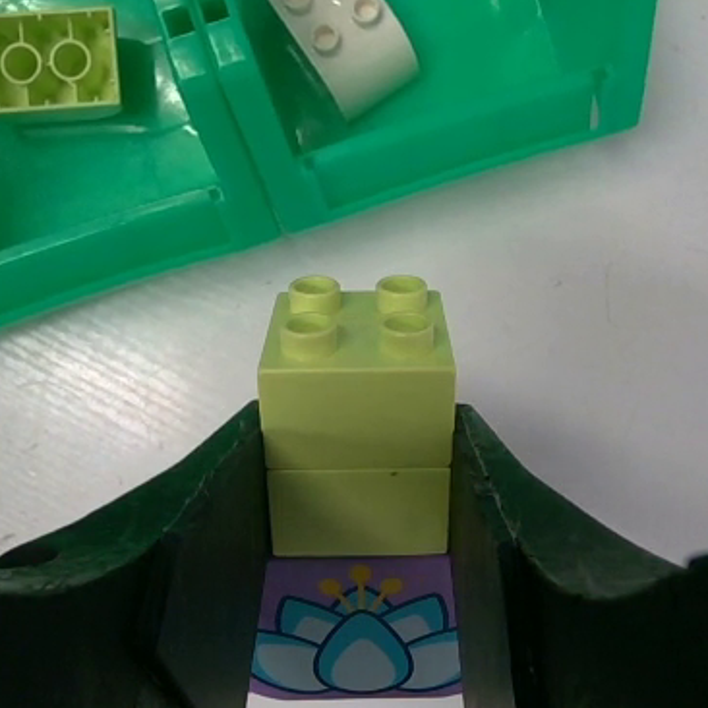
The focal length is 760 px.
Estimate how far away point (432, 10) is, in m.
0.268
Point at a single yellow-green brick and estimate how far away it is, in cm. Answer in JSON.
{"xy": [45, 64], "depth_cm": 24.6}
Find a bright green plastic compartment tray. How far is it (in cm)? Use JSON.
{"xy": [413, 186], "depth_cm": 24.1}
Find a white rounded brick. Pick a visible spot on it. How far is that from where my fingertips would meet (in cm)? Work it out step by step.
Where the fingertips would meet: at (361, 421), depth ≈ 14.9 cm
White rounded brick: at (345, 26), depth ≈ 24.8 cm
Ahead = object depth − fingertip depth = 24.8 − 14.9 = 9.9 cm
Right of the fingertips ≈ -0.9 cm
Down from the fingertips ≈ -11.7 cm
Straight-line distance = √(ahead² + right² + down²) = √(9.9² + (-0.9)² + (-11.7)²) = 15.4 cm
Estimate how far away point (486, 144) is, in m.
0.237
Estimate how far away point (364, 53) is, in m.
0.251
